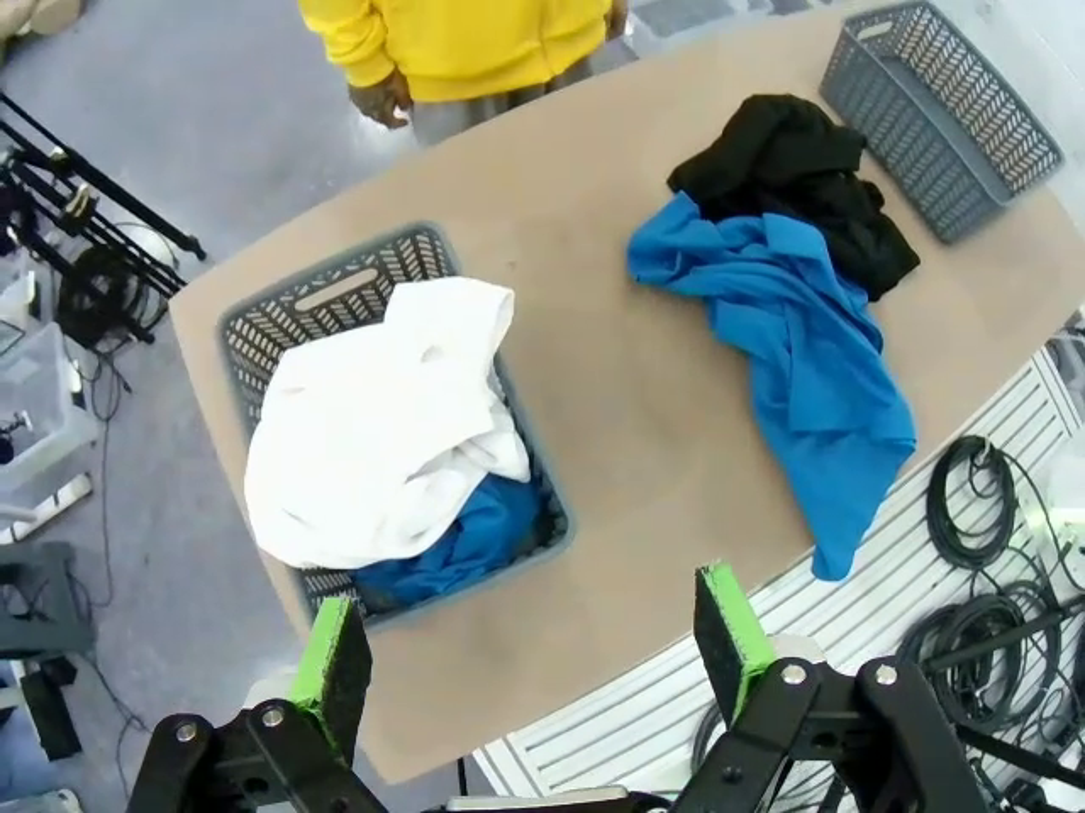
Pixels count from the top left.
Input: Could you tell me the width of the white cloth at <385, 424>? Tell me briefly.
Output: Around 20.0cm across.
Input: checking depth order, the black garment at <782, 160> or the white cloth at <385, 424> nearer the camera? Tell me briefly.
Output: The white cloth, it seems.
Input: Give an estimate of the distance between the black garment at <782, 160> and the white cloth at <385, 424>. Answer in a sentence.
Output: They're about 46.1cm apart.
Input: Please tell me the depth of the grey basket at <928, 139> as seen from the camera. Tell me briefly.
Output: Maybe 56.4cm.
